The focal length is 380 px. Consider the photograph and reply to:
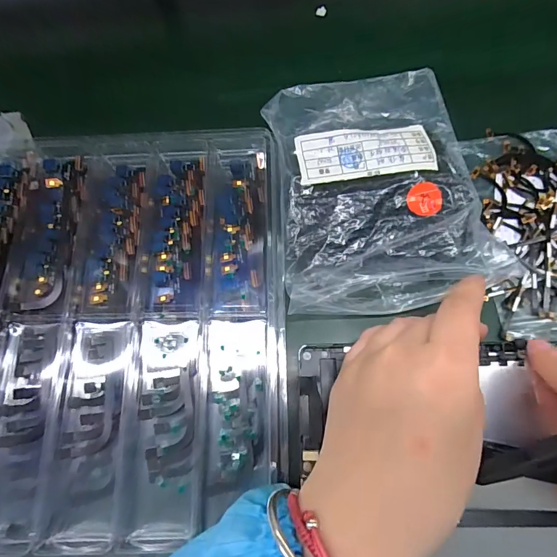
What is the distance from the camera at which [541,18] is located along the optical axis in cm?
35.8

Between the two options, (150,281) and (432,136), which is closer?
(150,281)

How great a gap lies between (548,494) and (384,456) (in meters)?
0.118

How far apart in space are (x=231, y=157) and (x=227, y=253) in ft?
0.248

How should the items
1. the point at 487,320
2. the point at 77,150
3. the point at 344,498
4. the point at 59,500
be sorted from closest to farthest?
the point at 344,498
the point at 59,500
the point at 487,320
the point at 77,150

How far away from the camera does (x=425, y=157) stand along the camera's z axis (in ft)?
0.866

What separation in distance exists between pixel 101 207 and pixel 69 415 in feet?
0.459

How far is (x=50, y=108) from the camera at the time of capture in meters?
0.371

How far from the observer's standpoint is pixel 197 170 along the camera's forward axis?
0.277 meters

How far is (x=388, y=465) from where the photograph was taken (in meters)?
0.149

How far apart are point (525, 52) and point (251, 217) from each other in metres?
0.295

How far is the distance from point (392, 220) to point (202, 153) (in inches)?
5.78

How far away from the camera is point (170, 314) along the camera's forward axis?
240 mm

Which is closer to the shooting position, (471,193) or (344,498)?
(344,498)

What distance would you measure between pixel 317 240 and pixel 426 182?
8.6 centimetres

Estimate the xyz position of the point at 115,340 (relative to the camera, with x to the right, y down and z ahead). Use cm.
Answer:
(-10.2, 3.9, 23.5)

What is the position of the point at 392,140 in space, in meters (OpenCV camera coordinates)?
(0.080, -0.097, 0.265)

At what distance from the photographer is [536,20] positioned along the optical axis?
0.358 meters

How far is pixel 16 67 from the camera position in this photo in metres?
0.337

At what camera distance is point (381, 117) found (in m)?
0.277

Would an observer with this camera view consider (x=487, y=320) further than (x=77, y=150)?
No

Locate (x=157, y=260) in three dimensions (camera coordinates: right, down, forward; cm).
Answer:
(-8.2, -1.2, 25.5)

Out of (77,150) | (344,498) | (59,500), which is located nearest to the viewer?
(344,498)
